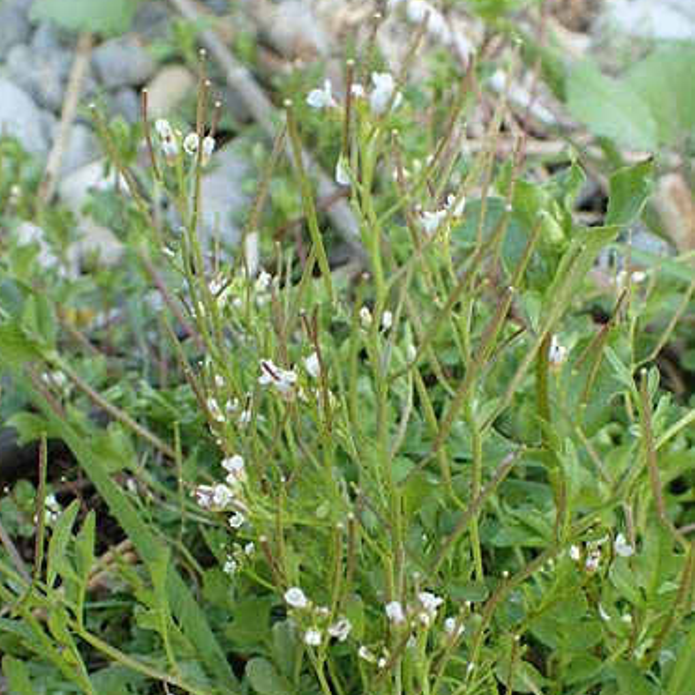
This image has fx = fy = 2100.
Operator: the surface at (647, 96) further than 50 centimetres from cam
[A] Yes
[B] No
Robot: [A] Yes
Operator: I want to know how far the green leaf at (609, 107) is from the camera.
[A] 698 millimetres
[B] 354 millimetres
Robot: [A] 698 millimetres
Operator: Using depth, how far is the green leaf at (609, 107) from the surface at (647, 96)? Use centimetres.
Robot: 1.8 centimetres
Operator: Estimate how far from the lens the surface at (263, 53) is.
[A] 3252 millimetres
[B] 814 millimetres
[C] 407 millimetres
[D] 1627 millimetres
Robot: [B] 814 millimetres
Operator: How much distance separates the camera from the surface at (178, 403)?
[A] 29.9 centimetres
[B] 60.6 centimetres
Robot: [B] 60.6 centimetres
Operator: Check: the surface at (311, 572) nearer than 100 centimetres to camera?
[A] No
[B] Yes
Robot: [B] Yes
